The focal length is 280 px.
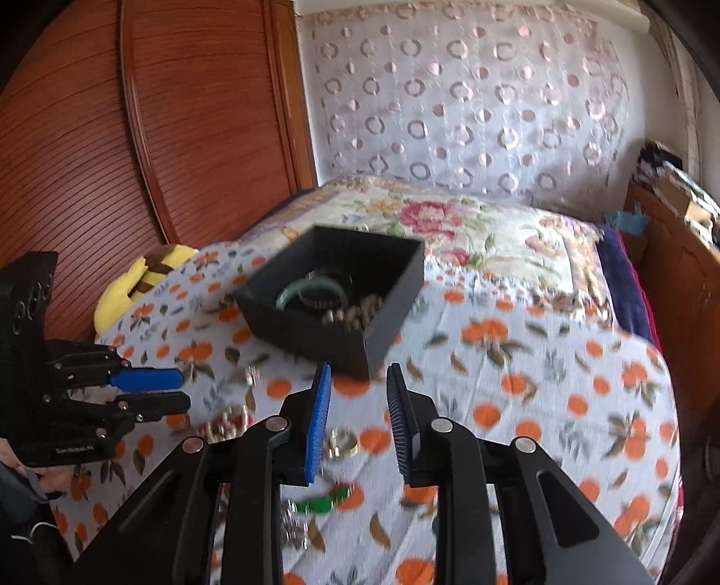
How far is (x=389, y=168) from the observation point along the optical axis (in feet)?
6.427

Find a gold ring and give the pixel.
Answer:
(342, 443)

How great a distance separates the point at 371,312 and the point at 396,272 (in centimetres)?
7.2

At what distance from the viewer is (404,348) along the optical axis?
226 mm

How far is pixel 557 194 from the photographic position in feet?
4.739

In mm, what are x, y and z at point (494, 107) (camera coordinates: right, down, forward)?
(892, -1282, 1312)

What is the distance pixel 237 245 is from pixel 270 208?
88.3 centimetres

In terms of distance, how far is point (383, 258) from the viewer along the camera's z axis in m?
0.273

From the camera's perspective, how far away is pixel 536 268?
0.720 m

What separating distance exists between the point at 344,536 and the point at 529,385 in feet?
0.561

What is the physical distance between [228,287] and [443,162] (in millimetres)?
1896

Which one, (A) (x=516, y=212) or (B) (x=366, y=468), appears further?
(A) (x=516, y=212)

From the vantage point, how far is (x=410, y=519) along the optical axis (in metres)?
0.125

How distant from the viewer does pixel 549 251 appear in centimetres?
78.0

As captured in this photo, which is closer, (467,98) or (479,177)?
(467,98)

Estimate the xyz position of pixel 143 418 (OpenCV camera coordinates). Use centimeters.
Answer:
(-13.3, 7.1, 12.3)

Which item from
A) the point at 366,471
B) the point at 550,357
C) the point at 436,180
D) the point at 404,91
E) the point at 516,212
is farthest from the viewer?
the point at 436,180

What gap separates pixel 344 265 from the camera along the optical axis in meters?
0.300
